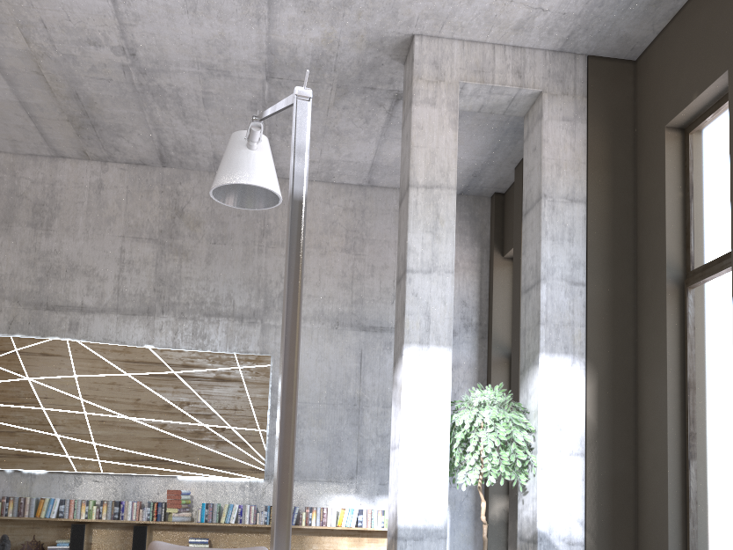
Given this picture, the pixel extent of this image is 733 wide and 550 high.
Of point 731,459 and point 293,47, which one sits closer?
point 731,459

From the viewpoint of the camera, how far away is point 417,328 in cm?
628

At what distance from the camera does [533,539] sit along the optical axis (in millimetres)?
6033

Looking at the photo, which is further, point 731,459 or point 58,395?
point 58,395

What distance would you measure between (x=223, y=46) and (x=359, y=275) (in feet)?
11.5

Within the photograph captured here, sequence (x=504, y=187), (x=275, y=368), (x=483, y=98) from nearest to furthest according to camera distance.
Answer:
(x=483, y=98), (x=275, y=368), (x=504, y=187)

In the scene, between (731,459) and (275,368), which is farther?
(275,368)

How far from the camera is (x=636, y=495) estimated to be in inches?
242

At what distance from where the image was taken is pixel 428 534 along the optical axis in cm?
585

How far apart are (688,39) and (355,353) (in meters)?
5.09

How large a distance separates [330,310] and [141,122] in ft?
9.96

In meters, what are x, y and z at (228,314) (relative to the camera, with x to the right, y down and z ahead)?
(-1.69, 0.49, 9.55)

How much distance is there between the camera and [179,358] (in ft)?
30.5

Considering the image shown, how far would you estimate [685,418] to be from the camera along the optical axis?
5.80 metres

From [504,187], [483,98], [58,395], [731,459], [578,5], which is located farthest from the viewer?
[504,187]

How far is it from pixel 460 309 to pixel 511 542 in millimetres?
3083

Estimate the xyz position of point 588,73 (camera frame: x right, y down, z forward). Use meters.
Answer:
(1.95, -1.74, 7.08)

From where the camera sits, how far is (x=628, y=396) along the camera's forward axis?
635 centimetres

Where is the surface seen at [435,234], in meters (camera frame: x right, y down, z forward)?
(0.57, -0.33, 6.51)

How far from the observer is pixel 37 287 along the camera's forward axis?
9.35 meters

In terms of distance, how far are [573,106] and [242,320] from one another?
4668 millimetres

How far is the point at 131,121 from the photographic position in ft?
28.8

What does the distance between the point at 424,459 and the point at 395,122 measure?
396 cm
